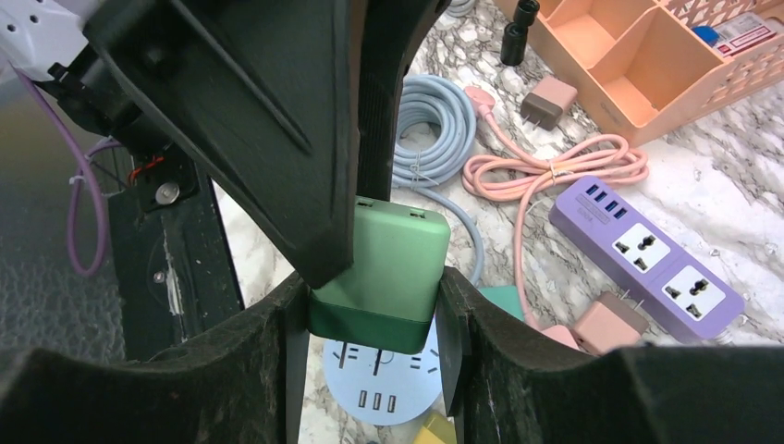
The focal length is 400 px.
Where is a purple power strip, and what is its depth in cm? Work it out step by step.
Position in the image: (690, 301)
Endpoints: (621, 288), (666, 235)
Apparent size = sqrt((666 - 621)^2 + (288 - 235)^2) = 70 px
Real size: about 5.7 cm
Distance from the camera = focal length * real size / apparent size = 400 * 5.7 / 70 = 32.6 cm
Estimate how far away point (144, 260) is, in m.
0.437
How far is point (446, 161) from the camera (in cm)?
39.4
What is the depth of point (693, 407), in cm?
3.2
